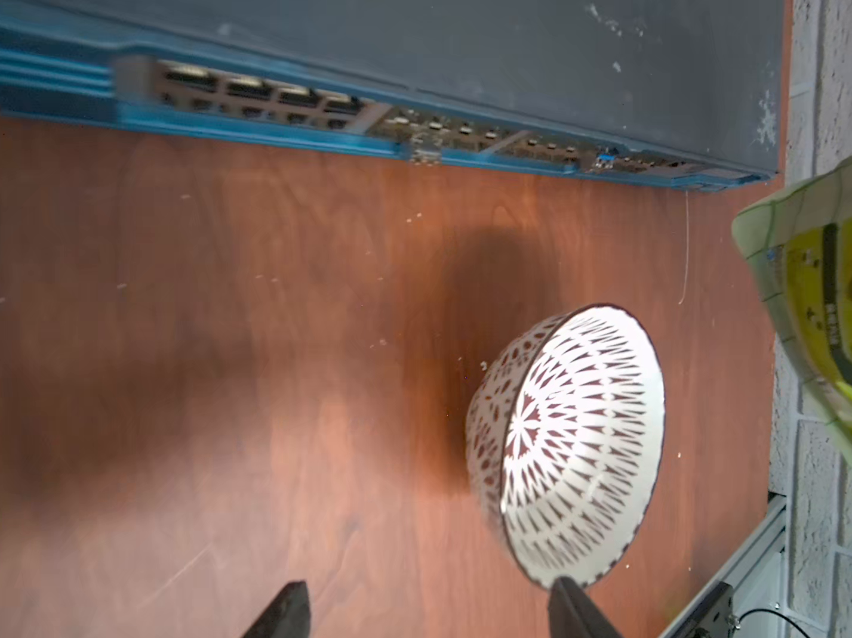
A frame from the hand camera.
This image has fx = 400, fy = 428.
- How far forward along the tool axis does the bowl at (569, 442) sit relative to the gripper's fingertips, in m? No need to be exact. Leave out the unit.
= 0.11
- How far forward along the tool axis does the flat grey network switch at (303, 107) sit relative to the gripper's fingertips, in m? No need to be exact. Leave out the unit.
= 0.07
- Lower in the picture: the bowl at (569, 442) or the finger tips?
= the finger tips
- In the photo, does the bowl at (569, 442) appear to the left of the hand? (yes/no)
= no
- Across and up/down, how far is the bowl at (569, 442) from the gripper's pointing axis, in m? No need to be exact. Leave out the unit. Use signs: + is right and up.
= 0.07, -0.04
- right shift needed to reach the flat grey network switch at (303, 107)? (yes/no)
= no
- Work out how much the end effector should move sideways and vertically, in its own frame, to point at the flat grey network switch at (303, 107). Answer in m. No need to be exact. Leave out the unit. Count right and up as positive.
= -0.04, 0.10
